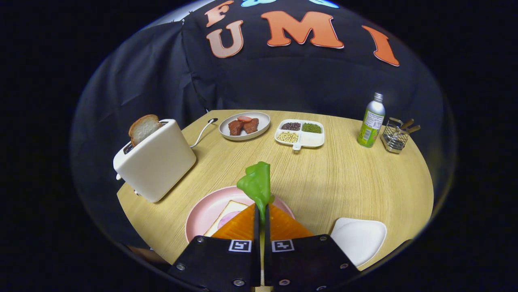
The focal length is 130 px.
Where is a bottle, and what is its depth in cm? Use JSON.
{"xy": [371, 134], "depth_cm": 29.0}
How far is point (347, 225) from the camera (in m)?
0.164
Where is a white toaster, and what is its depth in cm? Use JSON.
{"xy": [151, 164], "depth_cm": 22.8}
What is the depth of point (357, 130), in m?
0.406
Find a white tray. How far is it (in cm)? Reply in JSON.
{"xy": [310, 140], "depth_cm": 37.5}
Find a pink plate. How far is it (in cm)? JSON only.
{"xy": [205, 211], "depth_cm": 22.7}
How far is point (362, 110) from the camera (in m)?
0.476
